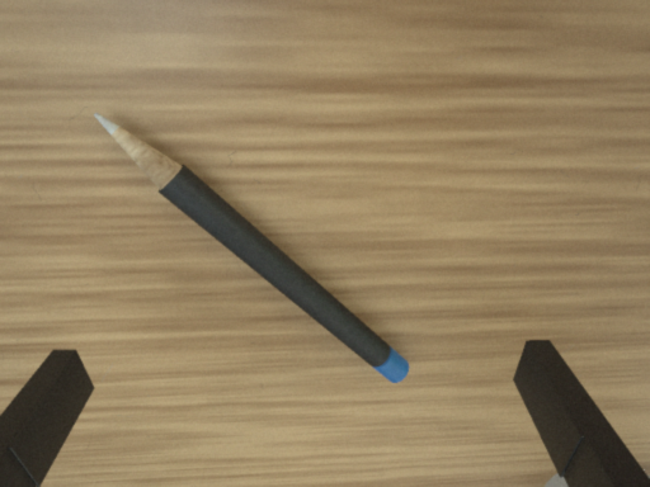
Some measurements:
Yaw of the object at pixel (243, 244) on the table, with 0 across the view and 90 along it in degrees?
Roughly 49 degrees.
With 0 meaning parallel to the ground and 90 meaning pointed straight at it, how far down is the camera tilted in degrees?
Roughly 58 degrees.
